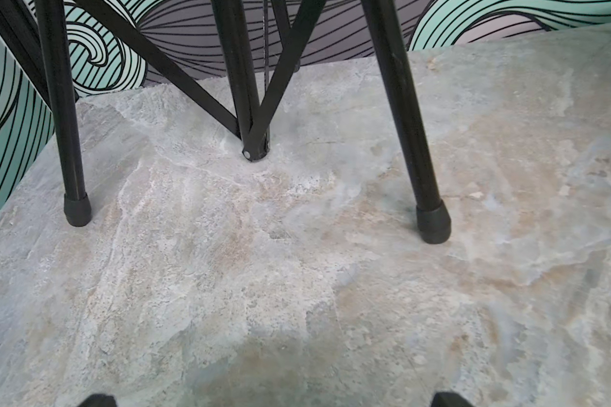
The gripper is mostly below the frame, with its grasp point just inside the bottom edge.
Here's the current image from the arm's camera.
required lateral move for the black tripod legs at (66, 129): Left.
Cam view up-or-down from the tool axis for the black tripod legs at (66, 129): Up.
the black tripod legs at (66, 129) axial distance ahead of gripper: 15.6 cm.
